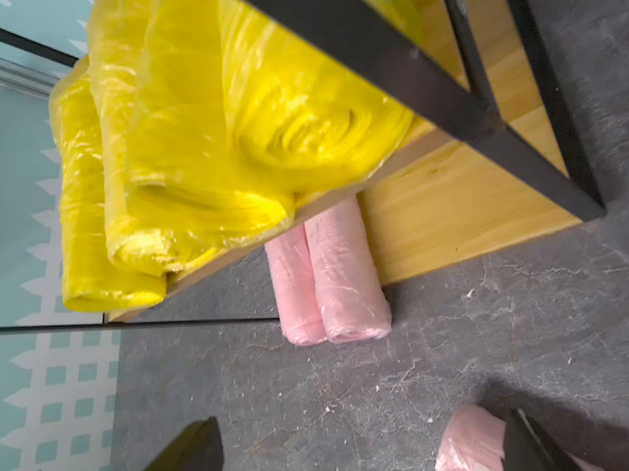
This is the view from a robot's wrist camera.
Operator: Depth order question: does the surface at x=110, y=25 come after the surface at x=406, y=257 going away from the camera? Write 1 for yes and 0 for no.
Robot: 0
Operator: distance camera the surface at x=115, y=390
Robot: ~81.9cm
Operator: Report the depth value at the surface at x=428, y=430.
Robot: ~28.2cm
Operator: Judging from the image, how far is the surface at x=115, y=390 from the surface at x=444, y=290?
Robot: ~77.1cm
Operator: Based on this photo, what's the distance between the surface at x=212, y=182 and the surface at x=556, y=57?
Robot: ~25.1cm
Operator: Tell me: the surface at x=444, y=290 or the surface at x=212, y=182, which is nearer the camera?
Robot: the surface at x=212, y=182
Operator: What's the z-distance of the surface at x=556, y=57 from the camera?
Robot: ~24.3cm
Operator: Between the surface at x=428, y=430 and the surface at x=406, y=257, how far is it?
Robot: ~12.4cm
